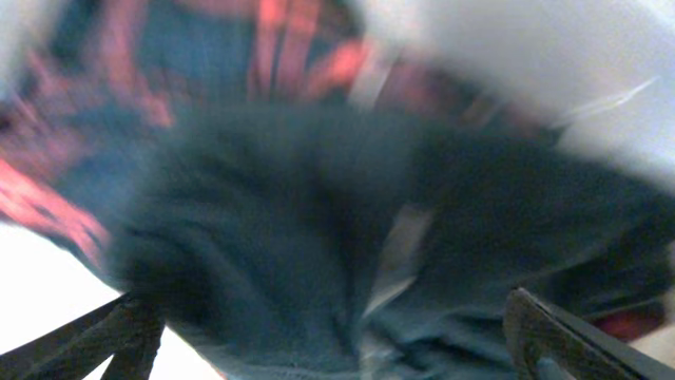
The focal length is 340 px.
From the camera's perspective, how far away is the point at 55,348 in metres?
0.059

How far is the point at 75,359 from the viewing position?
0.062 m

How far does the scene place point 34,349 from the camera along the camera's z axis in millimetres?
59

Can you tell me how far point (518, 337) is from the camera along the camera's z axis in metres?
0.090

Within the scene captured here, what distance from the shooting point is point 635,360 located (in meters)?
0.060
